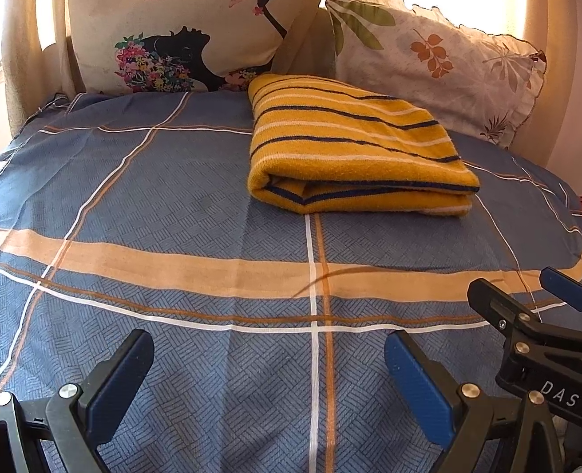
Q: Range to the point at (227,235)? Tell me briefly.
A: Looks like 6.8 inches.
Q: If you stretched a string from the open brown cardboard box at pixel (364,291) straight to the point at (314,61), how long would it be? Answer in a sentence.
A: I can't tell, because I don't see any open brown cardboard box.
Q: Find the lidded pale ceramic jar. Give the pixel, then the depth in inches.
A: I don't see the lidded pale ceramic jar anywhere in the frame.
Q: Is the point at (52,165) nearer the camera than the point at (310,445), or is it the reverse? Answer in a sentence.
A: It looks like the point at (310,445) is nearer.
